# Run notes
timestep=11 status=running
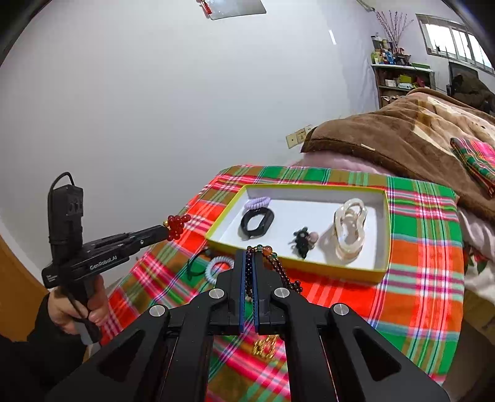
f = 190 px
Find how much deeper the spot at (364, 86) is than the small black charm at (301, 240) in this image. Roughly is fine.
42 inches
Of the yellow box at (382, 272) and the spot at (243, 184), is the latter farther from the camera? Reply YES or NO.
YES
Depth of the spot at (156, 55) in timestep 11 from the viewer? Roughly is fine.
24 inches
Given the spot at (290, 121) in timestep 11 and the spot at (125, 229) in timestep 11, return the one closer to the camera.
the spot at (125, 229) in timestep 11
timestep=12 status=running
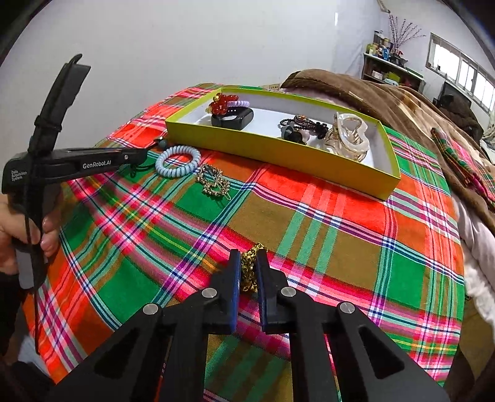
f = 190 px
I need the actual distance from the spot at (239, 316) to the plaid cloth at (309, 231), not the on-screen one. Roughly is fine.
3 inches
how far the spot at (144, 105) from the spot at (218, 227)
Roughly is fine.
35 inches
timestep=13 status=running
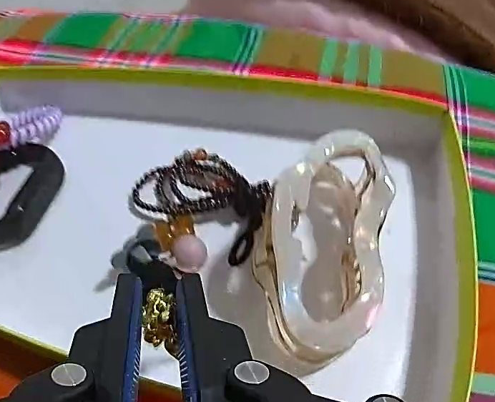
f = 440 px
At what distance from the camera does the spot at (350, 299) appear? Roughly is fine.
6 inches
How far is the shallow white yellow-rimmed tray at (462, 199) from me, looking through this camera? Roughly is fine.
7 inches
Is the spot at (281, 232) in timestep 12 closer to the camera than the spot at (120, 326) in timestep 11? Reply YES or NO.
YES
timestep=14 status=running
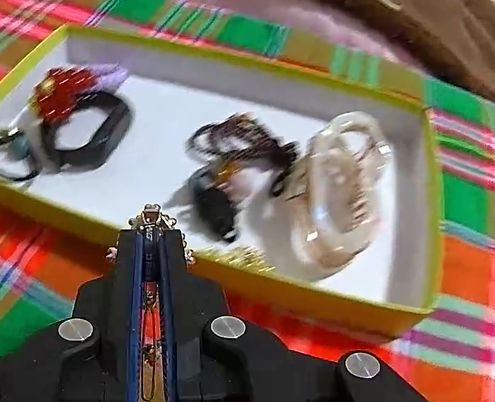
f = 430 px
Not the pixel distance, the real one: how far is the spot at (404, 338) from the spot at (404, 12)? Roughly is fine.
13 inches
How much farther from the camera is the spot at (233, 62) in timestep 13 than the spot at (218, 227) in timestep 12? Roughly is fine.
5 inches
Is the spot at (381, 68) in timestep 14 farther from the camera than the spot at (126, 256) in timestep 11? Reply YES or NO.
YES
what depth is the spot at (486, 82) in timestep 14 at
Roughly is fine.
16 inches
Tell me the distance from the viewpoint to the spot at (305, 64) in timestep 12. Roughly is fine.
42 inches
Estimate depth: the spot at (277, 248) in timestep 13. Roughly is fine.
6 inches
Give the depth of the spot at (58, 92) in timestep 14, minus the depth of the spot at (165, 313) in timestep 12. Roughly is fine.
7 inches
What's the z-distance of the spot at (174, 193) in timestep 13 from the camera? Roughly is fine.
8 inches
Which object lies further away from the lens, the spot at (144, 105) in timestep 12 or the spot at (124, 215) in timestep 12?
the spot at (144, 105) in timestep 12
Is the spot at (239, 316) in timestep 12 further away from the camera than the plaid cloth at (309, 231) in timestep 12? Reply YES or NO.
NO
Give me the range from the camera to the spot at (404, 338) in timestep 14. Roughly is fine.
8 inches
